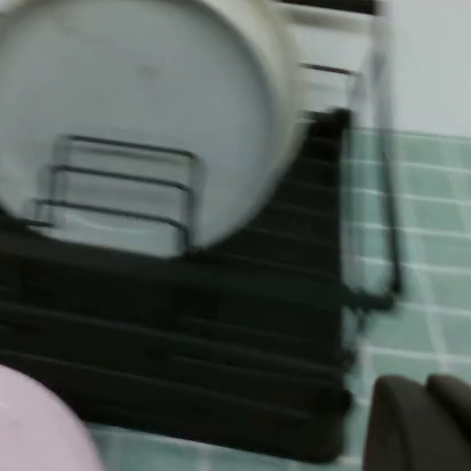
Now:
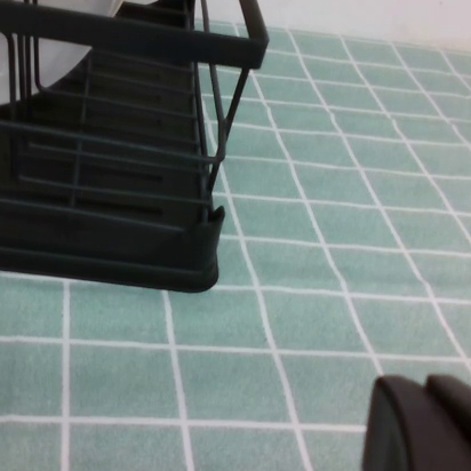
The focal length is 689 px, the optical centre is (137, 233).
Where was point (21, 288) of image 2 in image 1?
[164, 453]
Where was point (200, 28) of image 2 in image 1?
[351, 145]
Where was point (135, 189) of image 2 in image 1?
[271, 357]
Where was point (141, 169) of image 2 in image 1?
[277, 334]
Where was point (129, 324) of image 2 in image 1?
out of view
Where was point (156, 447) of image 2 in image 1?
out of view
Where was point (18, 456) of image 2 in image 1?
out of view
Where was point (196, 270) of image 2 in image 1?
[323, 450]
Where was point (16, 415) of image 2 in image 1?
out of view
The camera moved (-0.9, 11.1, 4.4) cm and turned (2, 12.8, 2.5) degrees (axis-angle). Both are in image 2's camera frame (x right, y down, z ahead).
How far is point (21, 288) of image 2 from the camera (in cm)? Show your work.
Same point in image 1: (164, 453)
Lens distortion: small
Without the rotation = (164, 453) rotated by (-2, -12.8, -2.5) degrees = (19, 485)
Shift in y = 485 − 288 = 197 px
Pixels from centre = 485 − 233 = 252 px
Depth = (focal length × move down − pixels from centre × move ahead) / shift = (689 × 11.1 − 252 × 4.4) / 197 = (7647.9 − 1108.8) / 197 = 6539.1 / 197 = 33.2 cm
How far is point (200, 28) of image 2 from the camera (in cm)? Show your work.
Same point in image 1: (351, 145)
Lens distortion: small
Without the rotation = (351, 145) rotated by (-2, -12.8, -2.5) degrees = (187, 167)
Shift in y = 167 − 28 = 139 px
Pixels from centre = 167 − 233 = -66 px
Depth = (focal length × move down − pixels from centre × move ahead) / shift = (689 × 11.1 − (-66) × 4.4) / 139 = (7647.9 − (-290.4)) / 139 = 7938.3 / 139 = 57.1 cm
